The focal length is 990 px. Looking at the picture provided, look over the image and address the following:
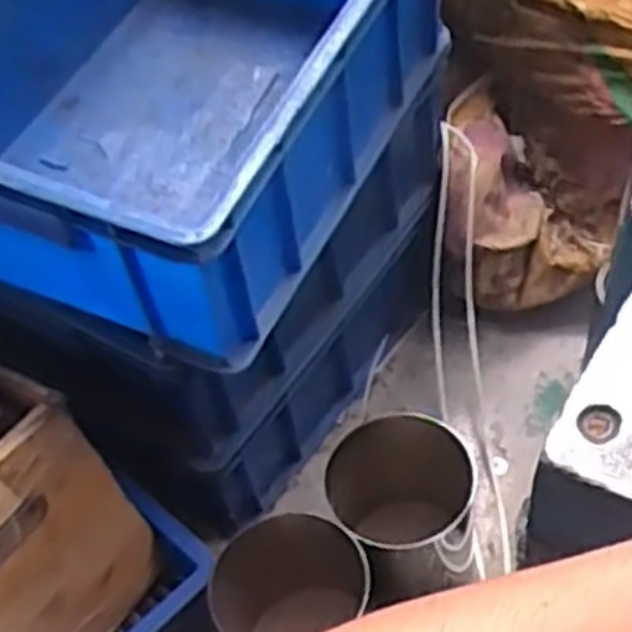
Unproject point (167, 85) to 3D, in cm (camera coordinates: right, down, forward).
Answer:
(-12.4, -19.3, 91.0)

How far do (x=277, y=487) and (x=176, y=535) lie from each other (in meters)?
0.192

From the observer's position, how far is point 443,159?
0.979 metres

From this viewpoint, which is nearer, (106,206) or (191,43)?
(106,206)

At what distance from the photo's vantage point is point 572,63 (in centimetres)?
95.8

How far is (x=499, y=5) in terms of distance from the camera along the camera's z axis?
99.3cm

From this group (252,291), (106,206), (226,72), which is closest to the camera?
(106,206)

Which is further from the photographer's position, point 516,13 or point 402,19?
point 516,13

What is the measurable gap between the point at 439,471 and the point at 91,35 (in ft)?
1.574

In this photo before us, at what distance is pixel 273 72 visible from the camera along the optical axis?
0.897m

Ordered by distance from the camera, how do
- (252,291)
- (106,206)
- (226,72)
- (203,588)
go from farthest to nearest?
(226,72) → (203,588) → (252,291) → (106,206)

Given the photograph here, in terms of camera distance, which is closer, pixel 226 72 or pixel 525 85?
pixel 226 72

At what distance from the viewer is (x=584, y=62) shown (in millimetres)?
950

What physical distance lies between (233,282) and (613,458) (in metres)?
0.293

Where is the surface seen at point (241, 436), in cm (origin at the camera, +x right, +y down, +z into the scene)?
(-6.3, 10.5, 85.2)

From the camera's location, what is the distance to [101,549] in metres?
0.762

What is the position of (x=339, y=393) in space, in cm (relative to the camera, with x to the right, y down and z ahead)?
(2.5, 8.1, 101.4)

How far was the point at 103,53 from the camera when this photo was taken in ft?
3.033

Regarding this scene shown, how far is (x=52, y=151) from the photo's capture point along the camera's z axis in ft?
2.798

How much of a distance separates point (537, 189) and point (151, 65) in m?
0.392

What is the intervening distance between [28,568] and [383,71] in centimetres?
45.8

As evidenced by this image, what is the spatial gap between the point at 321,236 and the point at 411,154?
0.693 feet

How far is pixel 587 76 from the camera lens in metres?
0.952
